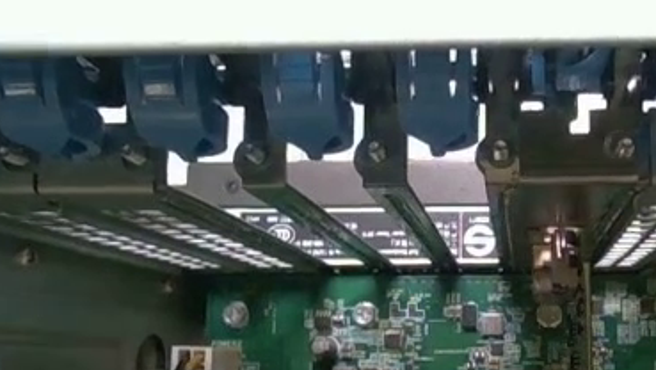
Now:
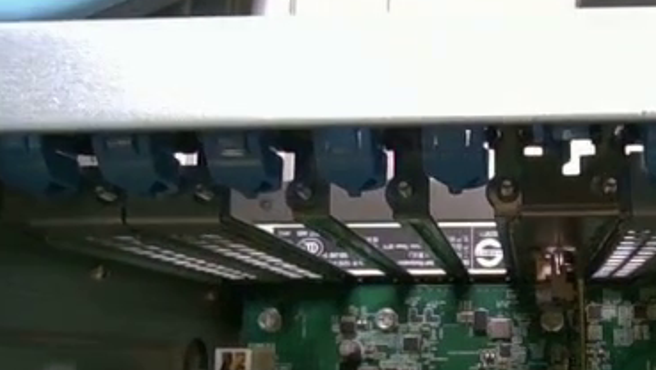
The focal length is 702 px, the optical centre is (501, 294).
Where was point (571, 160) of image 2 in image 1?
[579, 117]
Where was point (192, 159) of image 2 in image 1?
[120, 116]
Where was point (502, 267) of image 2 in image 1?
[494, 256]
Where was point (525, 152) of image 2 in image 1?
[522, 107]
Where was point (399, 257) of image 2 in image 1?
[380, 245]
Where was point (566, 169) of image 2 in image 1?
[573, 128]
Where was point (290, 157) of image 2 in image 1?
[238, 113]
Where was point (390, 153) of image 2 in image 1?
[358, 108]
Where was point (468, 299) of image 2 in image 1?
[456, 292]
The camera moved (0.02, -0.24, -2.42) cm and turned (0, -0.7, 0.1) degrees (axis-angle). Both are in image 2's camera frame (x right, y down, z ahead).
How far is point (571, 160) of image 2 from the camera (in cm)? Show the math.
In image 1: (579, 117)
Lens distortion: small
With the camera's turn undone = (579, 117) rotated by (0, 0.7, -0.1) degrees = (587, 117)
Parallax in y = 117 - 160 = -43 px
Pixels from centre = 117 - 294 = -177 px
Depth = (focal length * move down - pixels from centre * move ahead) / parallax = (702 * (-0.24) - (-177) * (-2.42)) / (-43) = (-168.48 - 428.34) / (-43) = -596.82 / (-43) = 13.9 cm
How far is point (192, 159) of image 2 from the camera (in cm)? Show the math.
In image 1: (120, 116)
Lens distortion: small
With the camera's turn undone = (120, 116) rotated by (0, 0.7, -0.1) degrees = (131, 118)
Parallax in x = 131 - 192 = -61 px
Pixels from centre = 131 - 501 = -370 px
Depth = (focal length * move right - pixels from centre * move ahead) / parallax = (702 * 0.02 - (-370) * (-2.42)) / (-61) = (14.04 - 895.4) / (-61) = -881.36 / (-61) = 14.4 cm
